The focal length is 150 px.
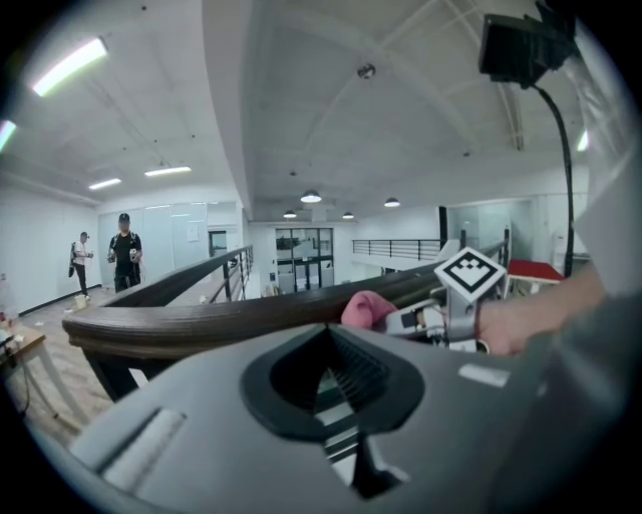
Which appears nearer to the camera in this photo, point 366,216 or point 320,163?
point 320,163

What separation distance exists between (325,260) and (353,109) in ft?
24.000

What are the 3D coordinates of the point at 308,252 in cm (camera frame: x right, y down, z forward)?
(-73.7, 20.0, 829.2)

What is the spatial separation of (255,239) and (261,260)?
105.1 centimetres

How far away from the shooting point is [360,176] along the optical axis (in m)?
5.199

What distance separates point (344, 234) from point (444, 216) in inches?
209.67

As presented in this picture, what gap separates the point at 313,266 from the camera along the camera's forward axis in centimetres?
841.5

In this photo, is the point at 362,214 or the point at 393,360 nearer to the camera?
the point at 393,360

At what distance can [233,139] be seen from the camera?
3.736 feet

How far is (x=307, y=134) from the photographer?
2.995 m

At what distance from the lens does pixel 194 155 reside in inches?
112.26

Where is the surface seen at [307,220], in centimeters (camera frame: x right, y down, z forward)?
(-72.8, -145.0, 756.4)

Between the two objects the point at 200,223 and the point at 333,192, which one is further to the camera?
the point at 333,192

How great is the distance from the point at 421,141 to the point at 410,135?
43.0 cm

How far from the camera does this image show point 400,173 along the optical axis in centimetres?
480.0

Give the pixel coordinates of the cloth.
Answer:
[368, 308]

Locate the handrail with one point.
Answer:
[192, 314]

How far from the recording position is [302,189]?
19.971 feet

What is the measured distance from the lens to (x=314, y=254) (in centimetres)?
844.4
